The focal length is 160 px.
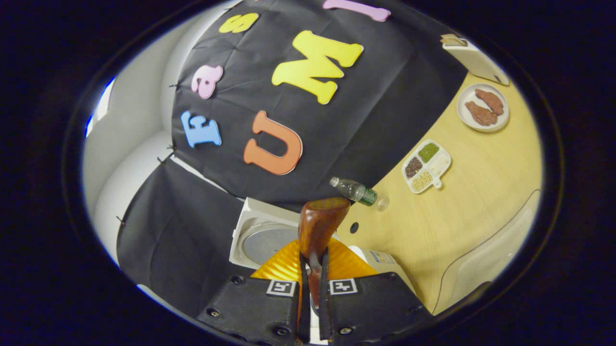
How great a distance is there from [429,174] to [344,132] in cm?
41.7

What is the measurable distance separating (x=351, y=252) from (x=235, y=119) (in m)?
0.861

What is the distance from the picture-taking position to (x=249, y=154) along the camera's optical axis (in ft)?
2.679

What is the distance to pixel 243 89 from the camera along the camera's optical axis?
0.613m

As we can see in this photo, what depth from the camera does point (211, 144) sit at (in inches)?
32.49

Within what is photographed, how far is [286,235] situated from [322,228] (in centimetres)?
21.2

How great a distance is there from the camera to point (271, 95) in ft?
2.045

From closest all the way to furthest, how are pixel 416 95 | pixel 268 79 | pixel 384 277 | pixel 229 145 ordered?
1. pixel 384 277
2. pixel 416 95
3. pixel 268 79
4. pixel 229 145

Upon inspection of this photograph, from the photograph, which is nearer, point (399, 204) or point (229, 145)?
point (399, 204)

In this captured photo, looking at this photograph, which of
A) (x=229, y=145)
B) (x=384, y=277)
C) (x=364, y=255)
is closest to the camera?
(x=384, y=277)

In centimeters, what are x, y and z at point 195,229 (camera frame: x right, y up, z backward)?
(-71.4, -38.0, -70.5)

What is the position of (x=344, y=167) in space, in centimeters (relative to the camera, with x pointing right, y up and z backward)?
(17.0, 4.4, -73.9)

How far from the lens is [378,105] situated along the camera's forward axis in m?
0.535

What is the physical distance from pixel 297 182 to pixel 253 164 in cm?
28.8

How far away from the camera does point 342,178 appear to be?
0.769m

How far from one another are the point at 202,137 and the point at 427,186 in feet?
3.867

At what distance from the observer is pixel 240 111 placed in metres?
0.688

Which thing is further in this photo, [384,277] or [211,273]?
[211,273]

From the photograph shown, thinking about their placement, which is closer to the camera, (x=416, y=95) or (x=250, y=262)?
(x=250, y=262)

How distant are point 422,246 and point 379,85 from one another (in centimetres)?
66.1

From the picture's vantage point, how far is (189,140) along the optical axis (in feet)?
2.693

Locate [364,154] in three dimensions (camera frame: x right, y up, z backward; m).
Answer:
(0.254, 0.111, -0.682)

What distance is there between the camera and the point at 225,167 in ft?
2.916
